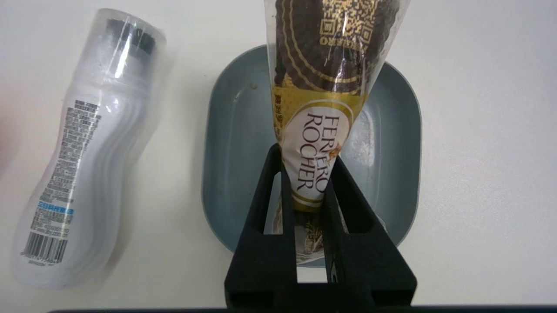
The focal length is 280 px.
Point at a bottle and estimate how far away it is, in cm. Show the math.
Pixel: (82, 151)
Opposite edges: (46, 288), (145, 21)
Apparent size = √((145 - 46)² + (288 - 21)²) = 285 px
Real size ≈ 15.5 cm
Depth = focal length · real size / apparent size = 280 · 15.5 / 285 = 15.2 cm
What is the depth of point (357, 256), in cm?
7.6
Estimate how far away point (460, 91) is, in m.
0.207
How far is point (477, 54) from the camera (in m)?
0.210
